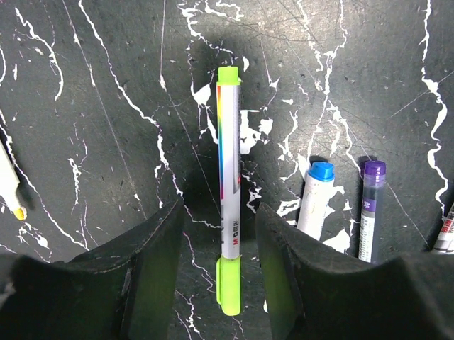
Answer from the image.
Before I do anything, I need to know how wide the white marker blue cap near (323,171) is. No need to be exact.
12 millimetres
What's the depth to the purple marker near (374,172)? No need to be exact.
134 millimetres
